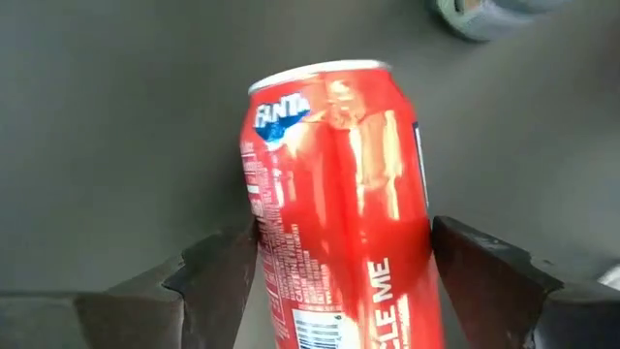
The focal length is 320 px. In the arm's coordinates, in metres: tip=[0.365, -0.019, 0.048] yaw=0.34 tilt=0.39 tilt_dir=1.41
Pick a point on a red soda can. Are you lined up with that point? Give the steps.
Red soda can: pixel (333, 194)
Where the gripper would land: (345, 230)
Gap right in the image ≈ -0.010 m
Gap up in the image ≈ 0.014 m
Image right, in the arm's axes = (cos(yaw), sin(yaw)) = (cos(0.34), sin(0.34)) = (0.943, 0.333)
Image up, in the arm's axes = (-sin(yaw), cos(yaw)) = (-0.333, 0.943)
Move = gap right × image right + gap up × image up = -0.010 × (0.943, 0.333) + 0.014 × (-0.333, 0.943) = (-0.014, 0.010) m
New position = tip + move = (0.365, -0.019) + (-0.014, 0.010) = (0.351, -0.009) m
Distance to move = √((-0.014)² + 0.010²) = 0.017 m
Lined up (within 0.02 m)? 0.017 < 0.02, so yes
